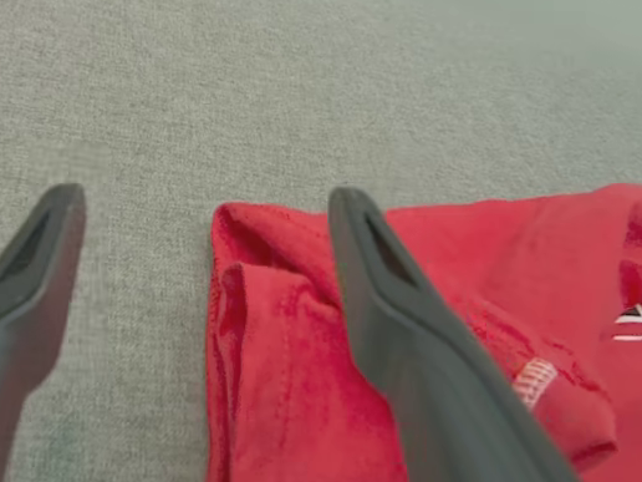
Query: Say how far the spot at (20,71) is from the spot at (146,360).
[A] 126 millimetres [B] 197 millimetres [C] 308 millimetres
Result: [A]
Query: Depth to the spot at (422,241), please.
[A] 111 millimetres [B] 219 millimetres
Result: [B]
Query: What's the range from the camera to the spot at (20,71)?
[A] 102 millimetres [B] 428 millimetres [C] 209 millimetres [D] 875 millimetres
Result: [C]
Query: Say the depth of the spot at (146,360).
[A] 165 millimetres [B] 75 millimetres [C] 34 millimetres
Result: [A]
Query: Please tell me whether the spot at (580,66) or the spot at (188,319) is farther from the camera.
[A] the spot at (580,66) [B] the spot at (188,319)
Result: [A]
